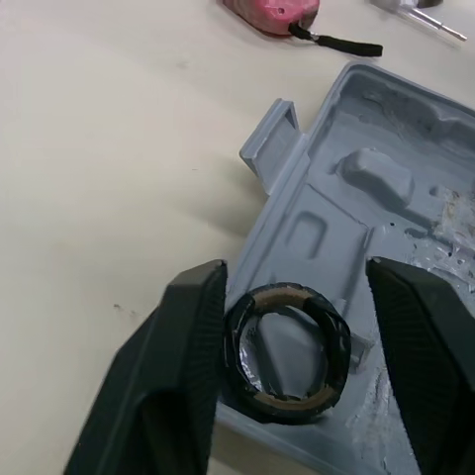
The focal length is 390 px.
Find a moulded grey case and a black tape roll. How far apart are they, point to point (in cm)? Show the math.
Moulded grey case: at (404, 175), depth ≈ 18.1 cm
Black tape roll: at (272, 408), depth ≈ 11.7 cm
Offset across the image ≈ 10.3 cm
Depth offset = 18.1 - 11.7 = 6.4 cm
Straight-line distance = sqrt(offset across the image^2 + depth offset^2) = sqrt(10.3^2 + 6.4^2) = 12.1 cm
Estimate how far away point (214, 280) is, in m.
0.094
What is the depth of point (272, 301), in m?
0.135
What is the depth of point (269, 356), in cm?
13.2
